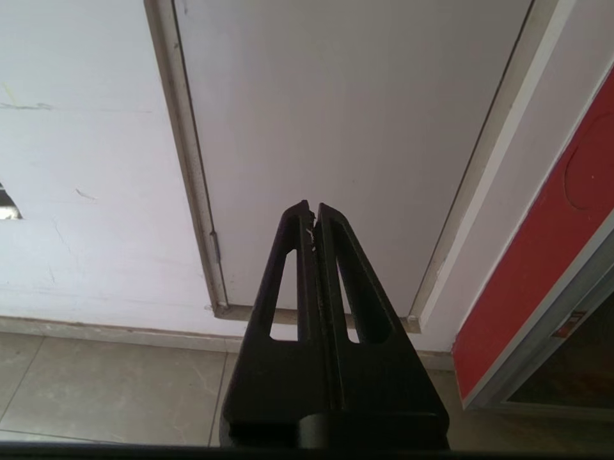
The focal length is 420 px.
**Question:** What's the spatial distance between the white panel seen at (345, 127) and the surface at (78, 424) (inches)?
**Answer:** 41.7in.

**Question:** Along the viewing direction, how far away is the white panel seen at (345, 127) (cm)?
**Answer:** 73.4cm.

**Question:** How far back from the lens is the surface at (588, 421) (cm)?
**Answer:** 116.4cm.

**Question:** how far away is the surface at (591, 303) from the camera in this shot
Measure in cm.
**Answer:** 70.2cm.

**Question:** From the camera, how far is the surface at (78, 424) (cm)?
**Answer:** 108.8cm.

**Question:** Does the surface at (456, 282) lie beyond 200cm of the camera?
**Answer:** No.

